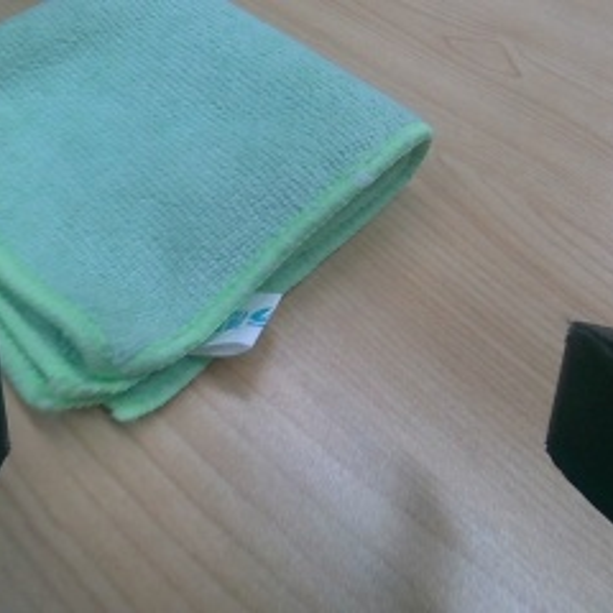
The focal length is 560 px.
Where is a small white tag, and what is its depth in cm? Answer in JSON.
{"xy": [233, 340], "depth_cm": 13.3}
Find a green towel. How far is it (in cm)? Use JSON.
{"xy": [139, 159], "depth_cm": 15.4}
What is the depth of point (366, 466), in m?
0.134
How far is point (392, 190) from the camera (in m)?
0.166
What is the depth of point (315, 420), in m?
0.140
